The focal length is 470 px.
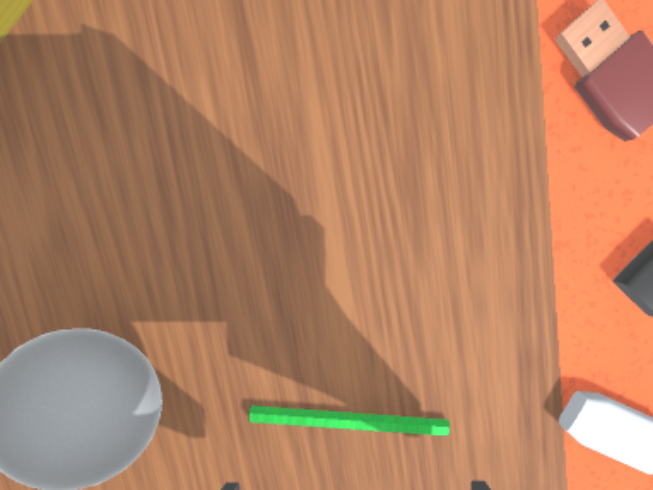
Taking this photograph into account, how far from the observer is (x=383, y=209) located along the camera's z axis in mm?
130

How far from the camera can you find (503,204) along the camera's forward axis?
0.421ft

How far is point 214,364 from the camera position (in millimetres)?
137

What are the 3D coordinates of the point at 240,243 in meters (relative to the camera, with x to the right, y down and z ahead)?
(-0.023, 0.000, 0.134)

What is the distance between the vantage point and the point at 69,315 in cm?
13.8

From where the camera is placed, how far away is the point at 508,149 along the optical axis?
0.13 m

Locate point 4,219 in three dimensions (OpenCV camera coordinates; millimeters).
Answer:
(-87, -6, 137)

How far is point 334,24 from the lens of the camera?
0.417 ft

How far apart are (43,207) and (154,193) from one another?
0.101ft

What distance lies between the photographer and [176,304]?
0.447 ft

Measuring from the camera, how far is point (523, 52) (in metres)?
0.12
